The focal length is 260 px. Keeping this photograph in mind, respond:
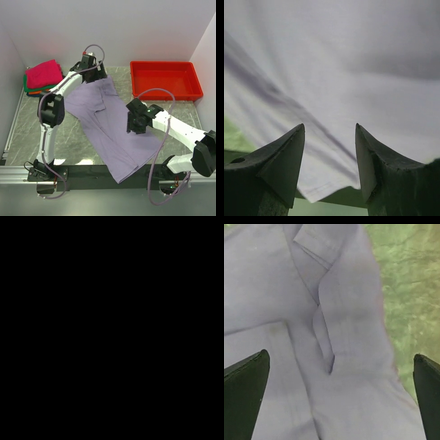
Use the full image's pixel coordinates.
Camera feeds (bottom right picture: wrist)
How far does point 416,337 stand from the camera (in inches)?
12.30

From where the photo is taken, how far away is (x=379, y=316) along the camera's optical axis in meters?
0.288

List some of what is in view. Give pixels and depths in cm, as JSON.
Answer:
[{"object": "sleeve", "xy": [325, 234], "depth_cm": 25.3}]

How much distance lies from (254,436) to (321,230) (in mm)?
211

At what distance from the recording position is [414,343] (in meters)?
0.312

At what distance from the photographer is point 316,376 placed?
27.0 centimetres

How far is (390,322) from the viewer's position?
0.969ft

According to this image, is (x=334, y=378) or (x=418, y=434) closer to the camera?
(x=334, y=378)

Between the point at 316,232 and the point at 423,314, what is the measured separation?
0.532ft

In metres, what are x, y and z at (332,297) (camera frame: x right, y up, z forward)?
(0.001, 0.036, 0.264)

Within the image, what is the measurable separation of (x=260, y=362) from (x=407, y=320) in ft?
0.695

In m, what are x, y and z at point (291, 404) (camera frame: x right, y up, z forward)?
(-0.040, -0.073, 0.265)

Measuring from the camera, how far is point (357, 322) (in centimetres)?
27.9

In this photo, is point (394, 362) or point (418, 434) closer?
point (394, 362)

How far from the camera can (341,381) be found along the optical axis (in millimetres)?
282

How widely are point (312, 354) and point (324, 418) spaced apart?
74mm

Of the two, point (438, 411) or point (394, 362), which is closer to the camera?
point (438, 411)

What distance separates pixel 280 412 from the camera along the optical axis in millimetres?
261
